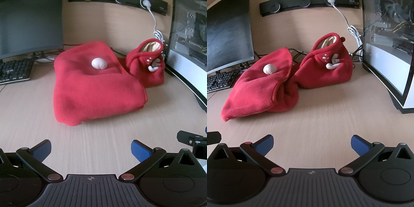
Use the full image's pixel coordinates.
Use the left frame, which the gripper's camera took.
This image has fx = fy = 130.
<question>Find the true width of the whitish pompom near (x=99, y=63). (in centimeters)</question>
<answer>Approximately 4.9 cm</answer>
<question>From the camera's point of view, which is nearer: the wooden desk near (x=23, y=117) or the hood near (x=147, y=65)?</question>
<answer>The wooden desk</answer>
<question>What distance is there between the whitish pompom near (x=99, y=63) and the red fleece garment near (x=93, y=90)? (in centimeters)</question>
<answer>Approximately 14.0 cm</answer>
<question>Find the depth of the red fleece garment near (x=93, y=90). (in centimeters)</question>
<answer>Approximately 26.8 cm</answer>
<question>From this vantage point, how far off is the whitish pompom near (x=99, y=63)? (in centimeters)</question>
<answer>Approximately 36.5 cm</answer>
